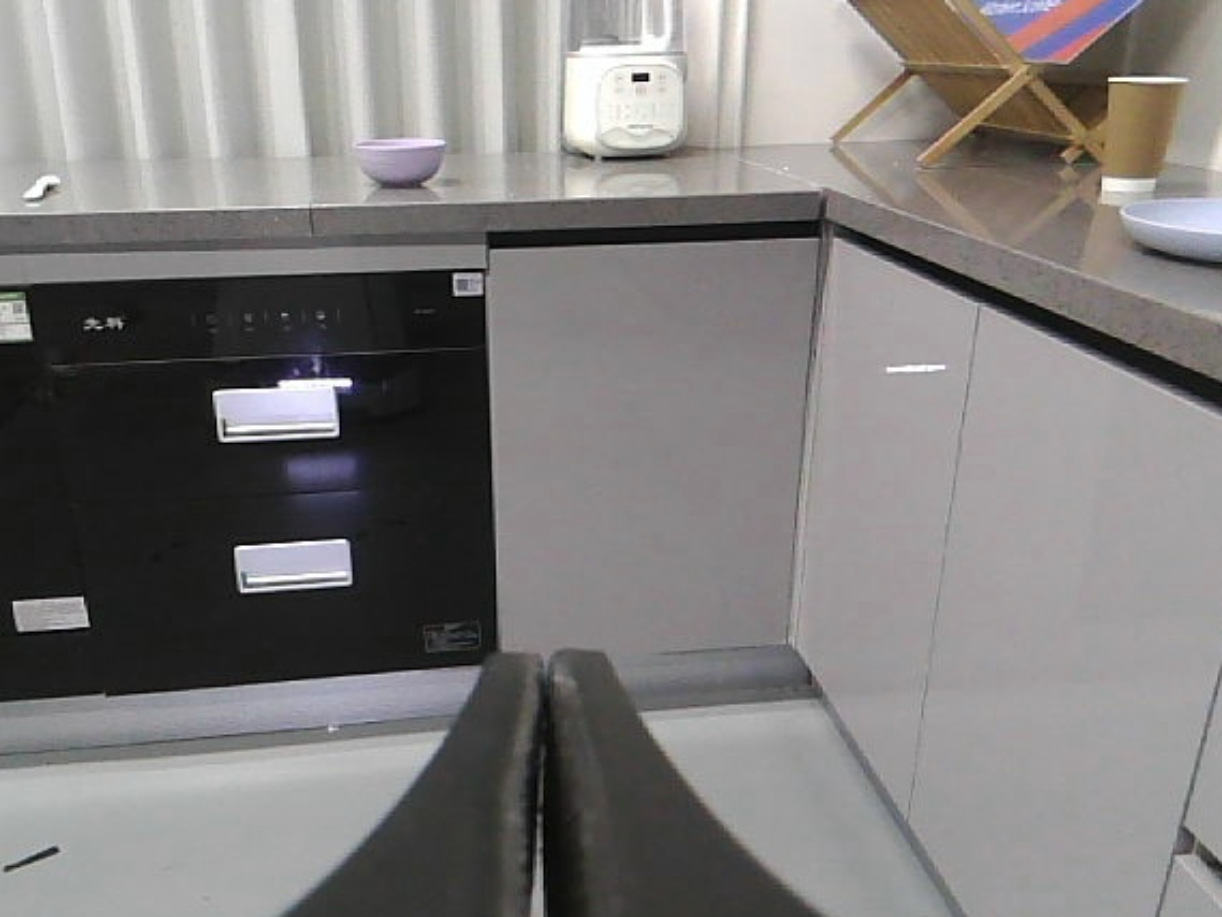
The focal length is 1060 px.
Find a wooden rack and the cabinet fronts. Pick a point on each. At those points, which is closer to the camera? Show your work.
Wooden rack: at (946, 71), depth ≈ 176.4 cm
Cabinet fronts: at (647, 434), depth ≈ 154.5 cm
Comparison: 154.5 < 176.4
Answer: cabinet fronts
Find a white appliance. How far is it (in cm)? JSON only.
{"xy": [623, 80], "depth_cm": 174.8}
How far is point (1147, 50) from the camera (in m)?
1.651
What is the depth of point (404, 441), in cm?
150.5
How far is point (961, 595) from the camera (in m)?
1.130
